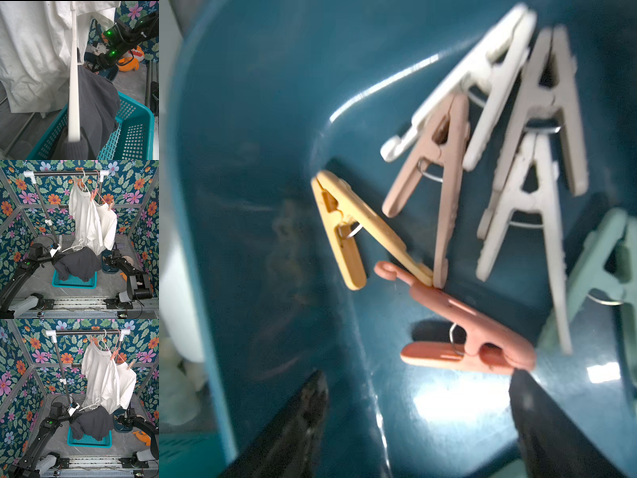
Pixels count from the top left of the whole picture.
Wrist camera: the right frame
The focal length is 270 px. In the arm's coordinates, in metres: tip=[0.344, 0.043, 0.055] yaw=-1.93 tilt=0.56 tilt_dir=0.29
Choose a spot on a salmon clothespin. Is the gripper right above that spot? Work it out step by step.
Salmon clothespin: at (468, 343)
Going straight down, the gripper lands at: (438, 348)
Error right in the picture: about 0.015 m
Error up in the picture: about 0.007 m
Picture right, in the arm's axes = (cos(yaw), sin(yaw)) = (cos(-1.93), sin(-1.93)) = (-0.352, -0.936)
Picture up, in the arm's axes = (-sin(yaw), cos(yaw)) = (0.936, -0.352)
Move = error right * picture right + error up * picture up = 0.015 * (-0.352, -0.936) + 0.007 * (0.936, -0.352) = (0.001, -0.017) m
Target = tip + move = (0.344, 0.043) + (0.001, -0.017) = (0.345, 0.026) m
Length of the move = sqrt(0.001^2 + (-0.017)^2) = 0.017 m
Lined up (within 0.02 m)? 0.017 < 0.02, so yes
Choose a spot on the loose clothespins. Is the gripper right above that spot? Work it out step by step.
Loose clothespins: at (523, 165)
Going straight down, the gripper lands at: (438, 348)
Error right in the picture: about 0.034 m
Error up in the picture: about 0.076 m
Picture right, in the arm's axes = (cos(yaw), sin(yaw)) = (cos(-1.93), sin(-1.93)) = (-0.352, -0.936)
Picture up, in the arm's axes = (-sin(yaw), cos(yaw)) = (0.936, -0.352)
Move = error right * picture right + error up * picture up = 0.034 * (-0.352, -0.936) + 0.076 * (0.936, -0.352) = (0.059, -0.059) m
Target = tip + move = (0.344, 0.043) + (0.059, -0.059) = (0.403, -0.016) m
Length of the move = sqrt(0.059^2 + (-0.059)^2) = 0.083 m
Lined up (within 0.02 m)? 0.083 >= 0.02, so no
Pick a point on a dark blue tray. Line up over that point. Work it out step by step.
Dark blue tray: at (249, 165)
Going straight down, the gripper lands at: (438, 348)
Error right in the picture: about -0.080 m
Error up in the picture: about 0.078 m
Picture right, in the arm's axes = (cos(yaw), sin(yaw)) = (cos(-1.93), sin(-1.93)) = (-0.352, -0.936)
Picture up, in the arm's axes = (-sin(yaw), cos(yaw)) = (0.936, -0.352)
Move = error right * picture right + error up * picture up = -0.080 * (-0.352, -0.936) + 0.078 * (0.936, -0.352) = (0.101, 0.047) m
Target = tip + move = (0.344, 0.043) + (0.101, 0.047) = (0.445, 0.090) m
Length of the move = sqrt(0.101^2 + 0.047^2) = 0.111 m
Lined up to begin with (within 0.02 m)? 0.111 >= 0.02, so no
